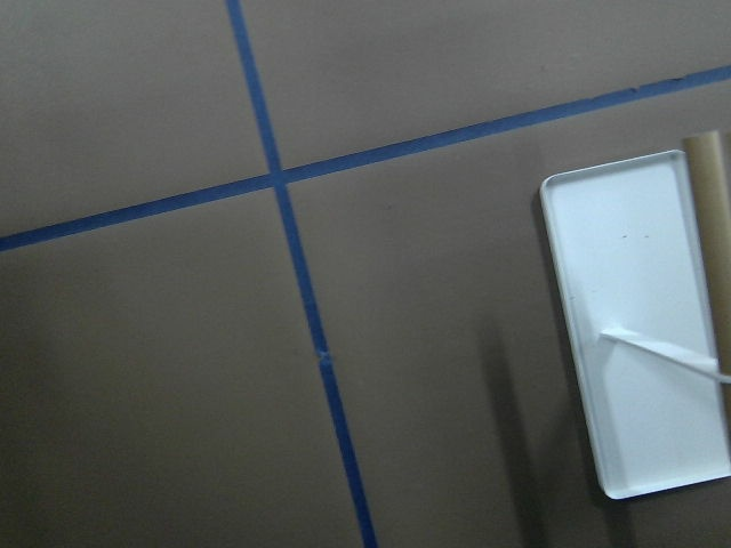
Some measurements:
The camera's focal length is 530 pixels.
Operator: If I'm looking through this camera, how far away is the point at <241, 90>?
Robot: 15.2 in.
Operator: What's the distance from my viewpoint to the point at <433, 159>?
Robot: 15.2 in.
Operator: How far from the camera would you say the point at <626, 134> is?
Robot: 15.2 in.
Operator: Please determine how far apart the point at <680, 254> and the point at <626, 134> are.
Robot: 3.8 in.
Operator: Is the point at <491, 416> at less than 20 in from the camera?
Robot: Yes.
Operator: Can you tell how far the point at <319, 435> is from the camera?
Robot: 15.6 in.
